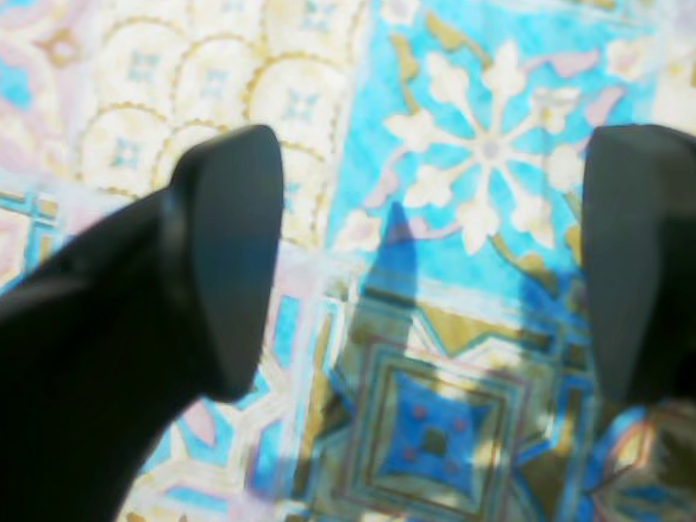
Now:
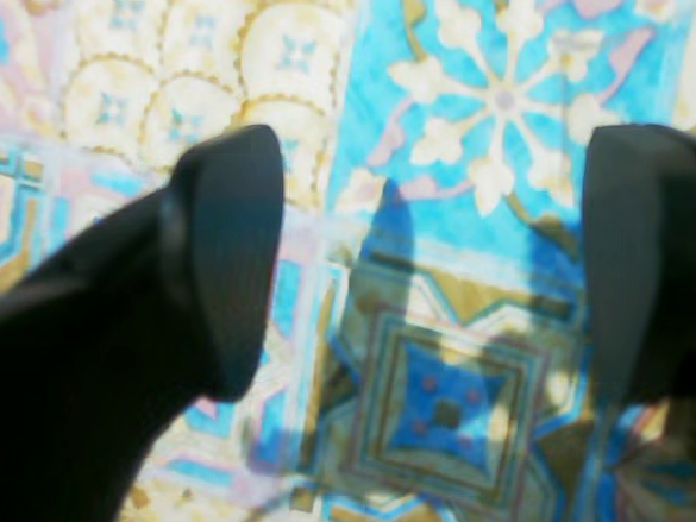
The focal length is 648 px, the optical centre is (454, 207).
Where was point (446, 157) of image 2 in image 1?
[436, 200]
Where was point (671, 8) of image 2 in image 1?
[639, 70]
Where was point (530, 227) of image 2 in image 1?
[513, 265]
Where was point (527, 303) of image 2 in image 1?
[510, 336]
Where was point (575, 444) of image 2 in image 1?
[554, 469]
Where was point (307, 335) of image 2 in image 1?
[304, 366]
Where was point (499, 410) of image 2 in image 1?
[483, 437]
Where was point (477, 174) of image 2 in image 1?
[465, 216]
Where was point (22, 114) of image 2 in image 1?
[40, 157]
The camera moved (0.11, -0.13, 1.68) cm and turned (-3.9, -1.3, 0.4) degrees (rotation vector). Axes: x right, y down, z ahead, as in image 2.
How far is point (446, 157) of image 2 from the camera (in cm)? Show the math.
Same point in image 1: (436, 200)
Lens distortion: small
With the camera's turn undone = (436, 200) rotated by (3.9, 1.3, -0.4) degrees = (450, 156)
Shift in x = 450 - 446 = 4 px, too small to triangulate
Estimated depth ≈ 18.8 cm
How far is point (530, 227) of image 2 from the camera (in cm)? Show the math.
Same point in image 1: (513, 265)
Lens distortion: small
With the camera's turn undone = (513, 265) rotated by (3.9, 1.3, -0.4) degrees = (528, 220)
Shift in y = 220 - 227 = -7 px, too small to triangulate
Estimated depth ≈ 18.6 cm
